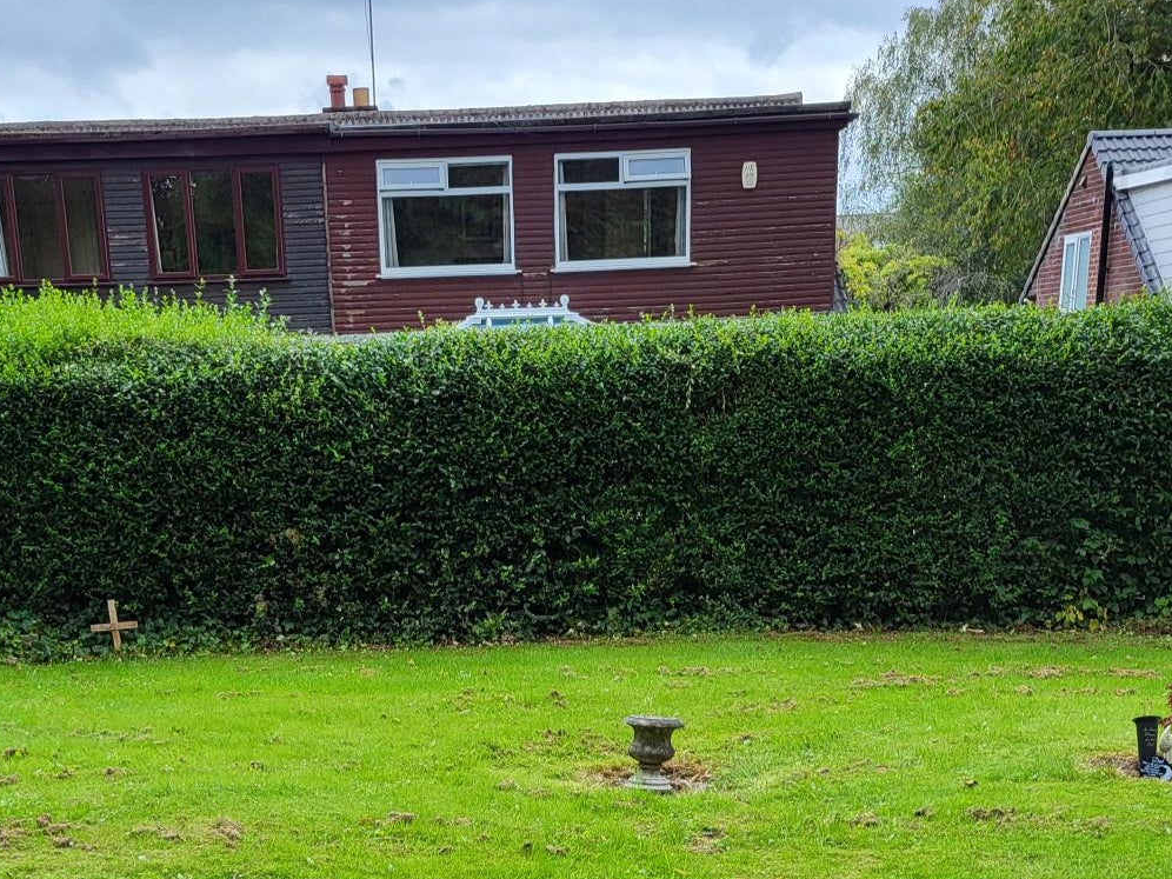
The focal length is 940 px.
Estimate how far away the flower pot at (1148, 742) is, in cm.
461.3
